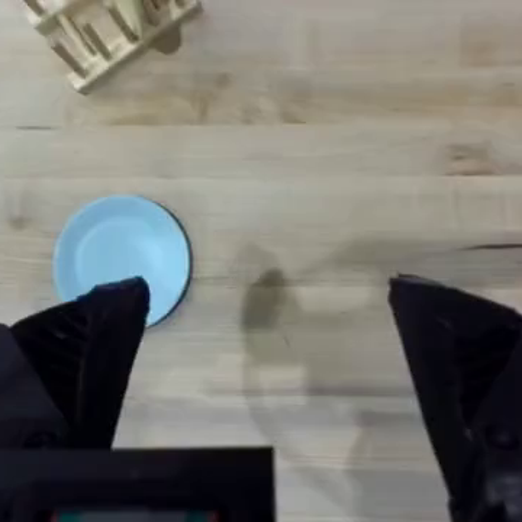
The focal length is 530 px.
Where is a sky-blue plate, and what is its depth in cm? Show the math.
Pixel: (122, 254)
Opposite edges: (60, 236), (190, 275)
Span in pixels = √((190 - 60)² + (275 - 236)²) = 136 px
Actual span ≈ 11.6 cm
Depth = focal length × actual span / span in pixels = 530 × 11.6 / 136 = 45.2 cm
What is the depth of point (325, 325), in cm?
43.2
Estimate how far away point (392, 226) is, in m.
0.434
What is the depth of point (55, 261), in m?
0.443
